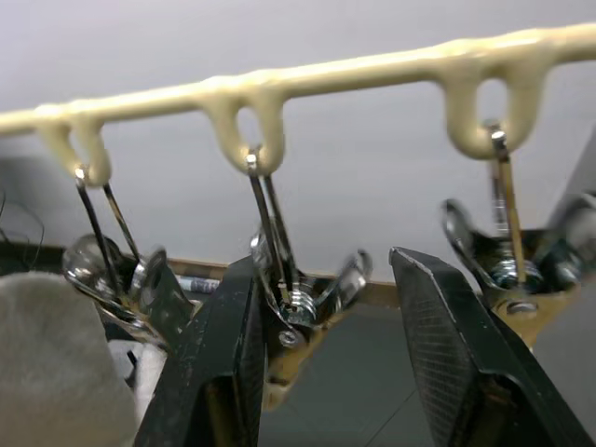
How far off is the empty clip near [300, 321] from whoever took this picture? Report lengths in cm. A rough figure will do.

Around 10 centimeters.

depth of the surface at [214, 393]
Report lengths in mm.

The depth is 58 millimeters.

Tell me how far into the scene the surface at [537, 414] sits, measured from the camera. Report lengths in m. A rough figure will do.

0.05 meters from the camera.

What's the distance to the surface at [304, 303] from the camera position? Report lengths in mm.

It's 98 millimeters away.

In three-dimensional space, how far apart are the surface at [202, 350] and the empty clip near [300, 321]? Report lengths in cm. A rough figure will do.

I get 4 centimeters.

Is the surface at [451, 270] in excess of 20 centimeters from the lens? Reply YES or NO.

NO

